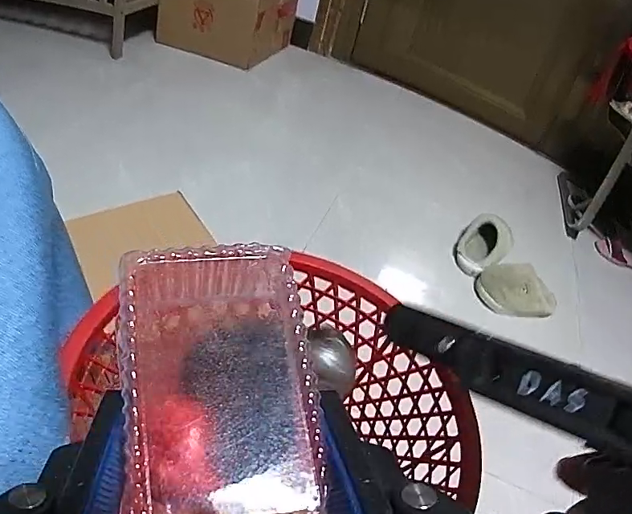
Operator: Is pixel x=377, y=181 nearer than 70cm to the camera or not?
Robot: No
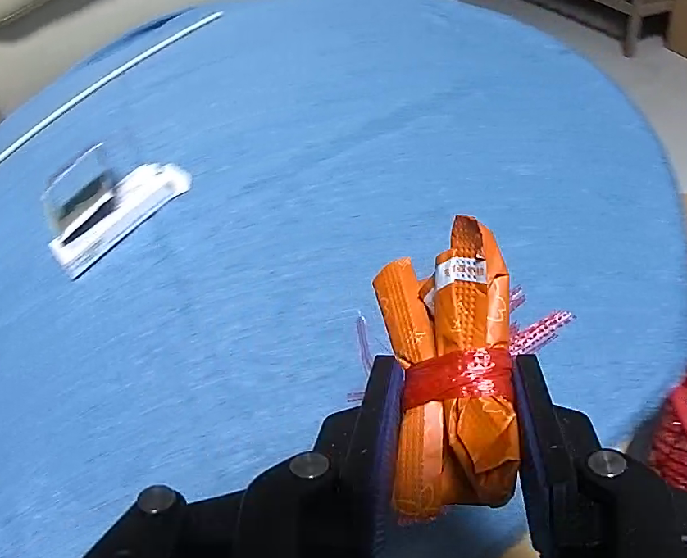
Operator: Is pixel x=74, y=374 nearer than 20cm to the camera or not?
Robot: No
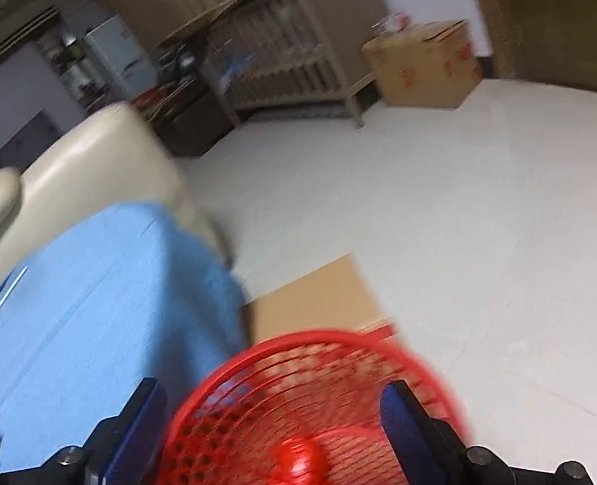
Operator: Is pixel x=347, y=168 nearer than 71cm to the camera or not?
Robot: No
